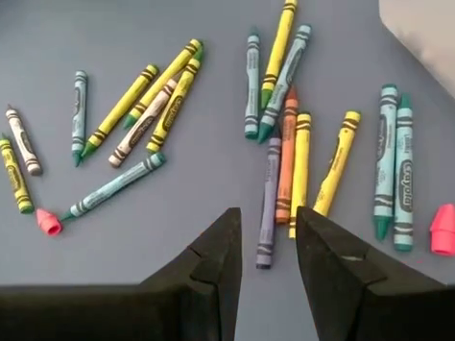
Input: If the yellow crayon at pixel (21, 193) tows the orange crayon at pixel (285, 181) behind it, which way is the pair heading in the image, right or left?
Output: left
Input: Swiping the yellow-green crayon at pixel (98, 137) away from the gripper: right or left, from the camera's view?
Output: left
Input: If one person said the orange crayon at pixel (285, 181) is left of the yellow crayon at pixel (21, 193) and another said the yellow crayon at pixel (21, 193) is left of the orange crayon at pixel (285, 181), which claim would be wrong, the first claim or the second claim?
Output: the first claim
